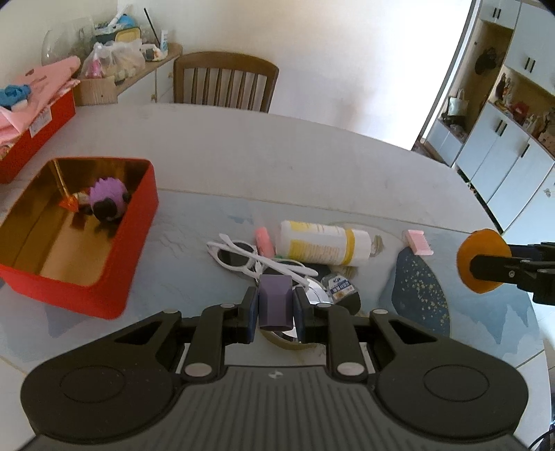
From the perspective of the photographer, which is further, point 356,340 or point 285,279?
point 285,279

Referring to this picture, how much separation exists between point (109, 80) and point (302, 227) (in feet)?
2.032

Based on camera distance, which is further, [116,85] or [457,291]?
[116,85]

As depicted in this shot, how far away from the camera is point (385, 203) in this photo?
0.418m

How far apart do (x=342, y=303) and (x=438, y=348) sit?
0.205 m

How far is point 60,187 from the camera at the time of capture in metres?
0.288

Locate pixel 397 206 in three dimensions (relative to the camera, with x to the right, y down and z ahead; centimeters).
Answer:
(21.8, -4.4, 42.2)

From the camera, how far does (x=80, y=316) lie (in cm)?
20.3

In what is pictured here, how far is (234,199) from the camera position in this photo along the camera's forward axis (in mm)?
355

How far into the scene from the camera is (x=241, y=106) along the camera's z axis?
1.076 m

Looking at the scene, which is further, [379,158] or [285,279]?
[379,158]

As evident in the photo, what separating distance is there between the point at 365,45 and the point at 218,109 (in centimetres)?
86.3

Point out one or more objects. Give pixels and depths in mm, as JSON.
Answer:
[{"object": "pale bench", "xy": [278, 156], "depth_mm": 447}, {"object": "cluttered sideboard", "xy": [146, 66], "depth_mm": 682}, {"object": "wooden chair", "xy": [225, 82], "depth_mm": 997}]

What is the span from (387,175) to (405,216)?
4.56 inches

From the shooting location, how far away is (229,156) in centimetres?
42.1

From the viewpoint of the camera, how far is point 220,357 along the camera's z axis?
0.214ft

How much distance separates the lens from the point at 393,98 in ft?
3.597

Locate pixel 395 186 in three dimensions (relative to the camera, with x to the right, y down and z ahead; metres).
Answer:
(0.238, -0.088, 0.465)
